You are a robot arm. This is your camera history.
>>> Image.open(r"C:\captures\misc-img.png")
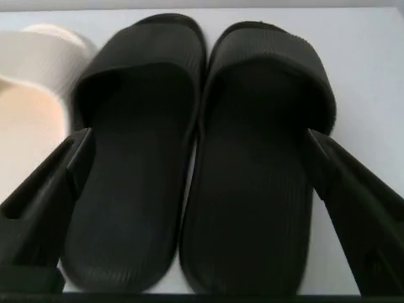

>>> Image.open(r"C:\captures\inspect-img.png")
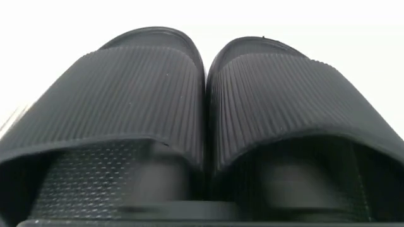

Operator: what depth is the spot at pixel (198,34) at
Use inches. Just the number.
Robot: 10.0
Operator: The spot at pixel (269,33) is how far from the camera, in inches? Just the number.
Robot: 10.6
